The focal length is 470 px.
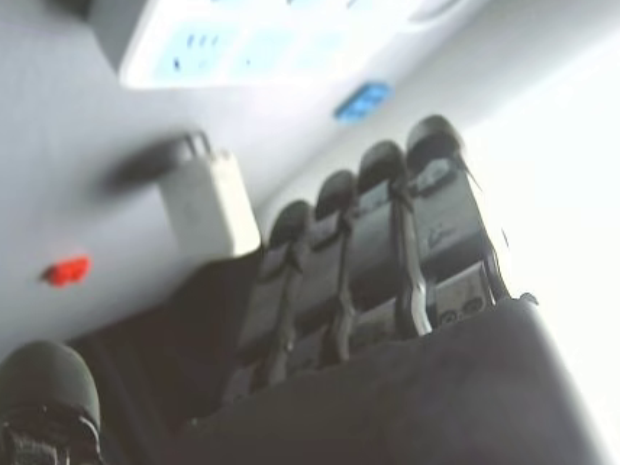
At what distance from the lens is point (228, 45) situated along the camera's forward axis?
23.9cm

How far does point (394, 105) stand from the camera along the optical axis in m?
0.607

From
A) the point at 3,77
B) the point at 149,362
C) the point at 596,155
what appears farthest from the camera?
the point at 149,362

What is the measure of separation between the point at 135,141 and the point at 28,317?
312 millimetres

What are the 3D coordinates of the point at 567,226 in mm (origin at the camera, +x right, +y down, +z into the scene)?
(330, -6, 635)

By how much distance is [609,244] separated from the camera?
0.613 m

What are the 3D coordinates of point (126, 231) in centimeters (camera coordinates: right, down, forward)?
(-18.2, -0.1, 47.0)

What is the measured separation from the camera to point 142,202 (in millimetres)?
434

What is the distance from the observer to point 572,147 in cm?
60.4

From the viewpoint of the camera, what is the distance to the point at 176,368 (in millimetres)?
854

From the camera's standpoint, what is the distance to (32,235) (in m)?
0.363

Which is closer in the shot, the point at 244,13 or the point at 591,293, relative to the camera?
the point at 244,13

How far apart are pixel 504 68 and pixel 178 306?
2.169 ft

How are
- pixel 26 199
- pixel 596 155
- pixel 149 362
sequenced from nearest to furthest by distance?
pixel 26 199, pixel 596 155, pixel 149 362

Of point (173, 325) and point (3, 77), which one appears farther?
point (173, 325)

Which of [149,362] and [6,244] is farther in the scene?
[149,362]

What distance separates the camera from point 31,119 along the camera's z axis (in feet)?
0.837

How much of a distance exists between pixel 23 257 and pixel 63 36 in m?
0.230

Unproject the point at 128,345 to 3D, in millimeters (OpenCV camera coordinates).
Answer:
(-327, 202, 825)

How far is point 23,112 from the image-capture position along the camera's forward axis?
248mm

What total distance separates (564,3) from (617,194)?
0.233 metres

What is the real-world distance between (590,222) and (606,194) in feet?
0.123

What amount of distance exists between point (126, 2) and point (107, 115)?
0.113 meters
